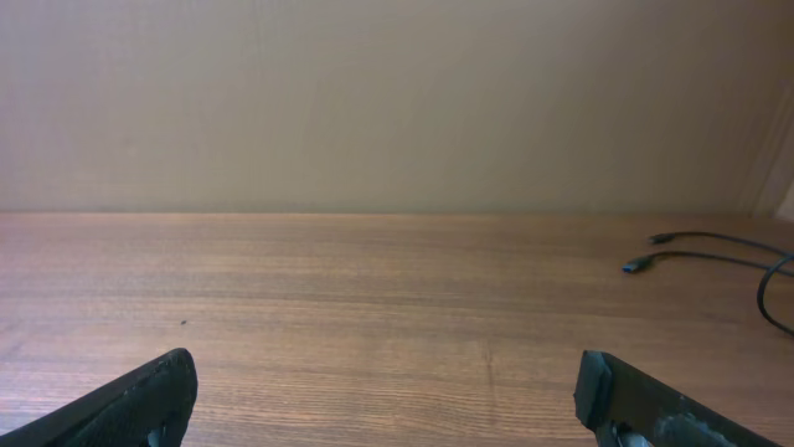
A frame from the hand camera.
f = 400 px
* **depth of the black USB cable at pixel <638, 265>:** 19 inches
